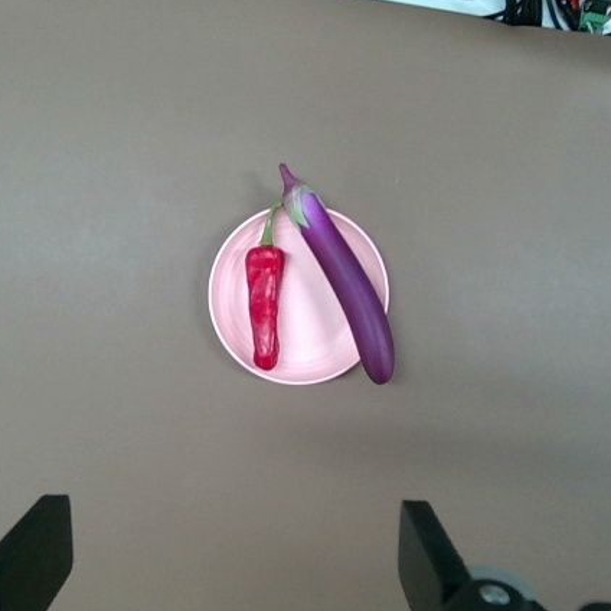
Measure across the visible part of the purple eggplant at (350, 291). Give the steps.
Actual span ≈ 24.5 cm
Opposite edges: (290, 171), (392, 374)
Span in pixels = sqrt((392 - 290)^2 + (374 - 171)^2) = 227 px
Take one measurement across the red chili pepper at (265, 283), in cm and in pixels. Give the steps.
Actual span ≈ 15.7 cm
Opposite edges: (265, 228), (265, 369)
Span in pixels = 369 - 228 = 141 px
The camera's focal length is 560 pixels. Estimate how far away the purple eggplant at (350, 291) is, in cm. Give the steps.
Depth = focal length * actual span / span in pixels = 560 * 24.5 / 227 = 60.4 cm
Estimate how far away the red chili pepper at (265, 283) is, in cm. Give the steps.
Depth = focal length * actual span / span in pixels = 560 * 15.7 / 141 = 62.4 cm
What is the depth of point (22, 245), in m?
0.63
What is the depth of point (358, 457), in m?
0.65
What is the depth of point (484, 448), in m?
0.65
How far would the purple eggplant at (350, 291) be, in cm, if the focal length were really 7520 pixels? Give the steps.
Depth = focal length * actual span / span in pixels = 7520 * 24.5 / 227 = 811.6 cm
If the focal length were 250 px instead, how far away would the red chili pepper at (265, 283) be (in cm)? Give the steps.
Depth = focal length * actual span / span in pixels = 250 * 15.7 / 141 = 27.8 cm
